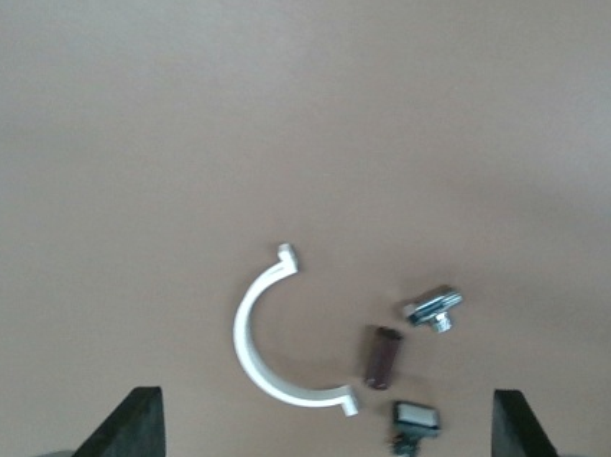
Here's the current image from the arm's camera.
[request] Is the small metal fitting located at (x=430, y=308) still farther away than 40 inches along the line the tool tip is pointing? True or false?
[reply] False
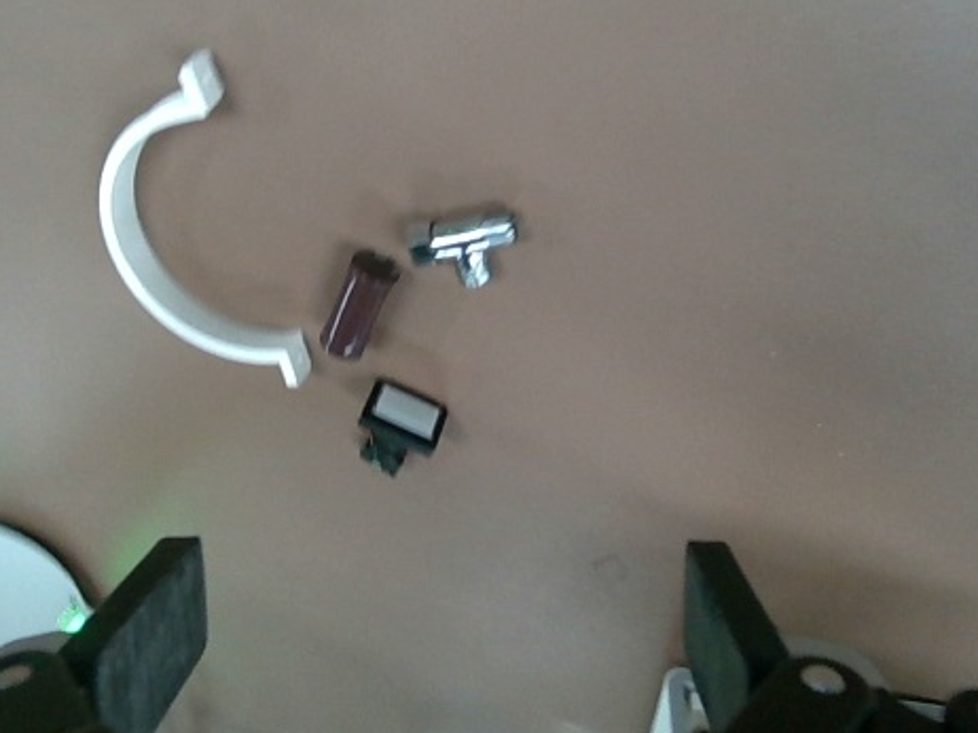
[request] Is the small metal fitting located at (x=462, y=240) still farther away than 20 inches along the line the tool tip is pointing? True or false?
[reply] False
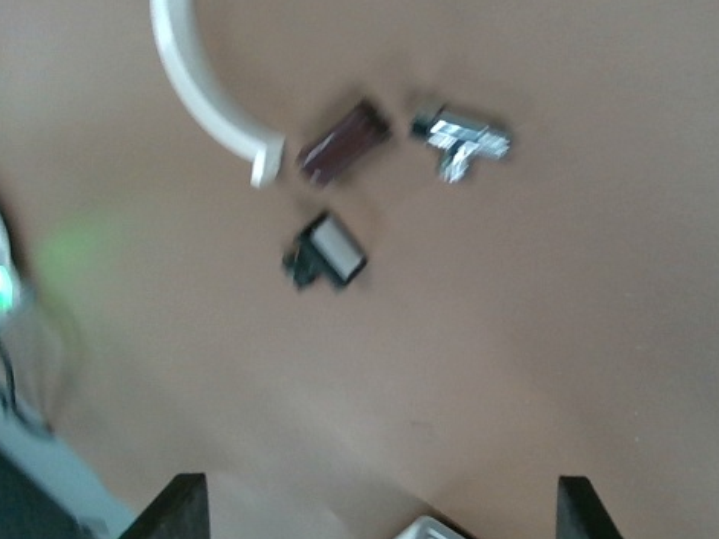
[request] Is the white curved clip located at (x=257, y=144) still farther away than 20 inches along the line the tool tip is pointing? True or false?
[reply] False
